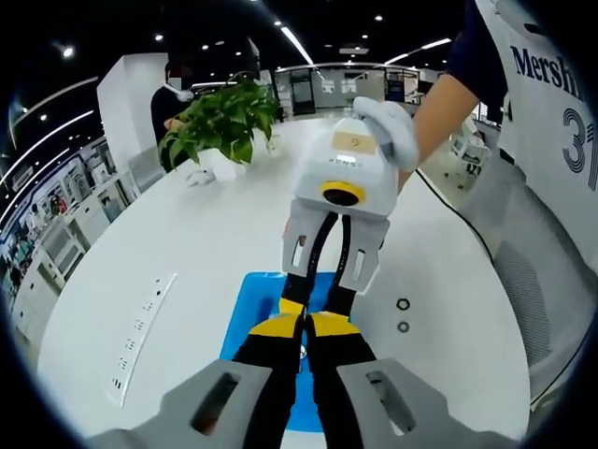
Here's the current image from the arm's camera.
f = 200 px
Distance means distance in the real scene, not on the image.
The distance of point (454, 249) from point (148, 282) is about twenty-three inches.
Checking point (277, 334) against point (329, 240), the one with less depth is point (277, 334).
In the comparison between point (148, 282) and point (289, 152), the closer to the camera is point (148, 282).
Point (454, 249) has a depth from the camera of eleven inches.
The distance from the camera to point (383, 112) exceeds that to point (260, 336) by one inch.
